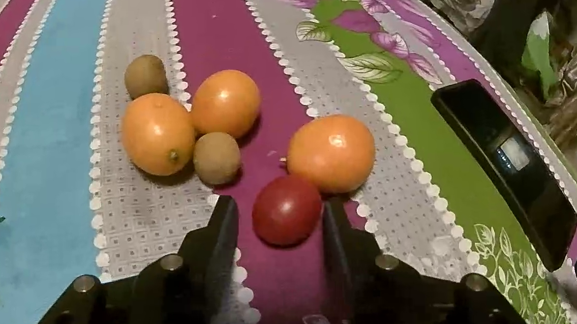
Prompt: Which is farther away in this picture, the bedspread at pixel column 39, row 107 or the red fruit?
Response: The bedspread

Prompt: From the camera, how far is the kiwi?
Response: 4.9 inches

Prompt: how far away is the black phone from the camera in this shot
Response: 6.6 inches

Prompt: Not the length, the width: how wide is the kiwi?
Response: 0.8 inches

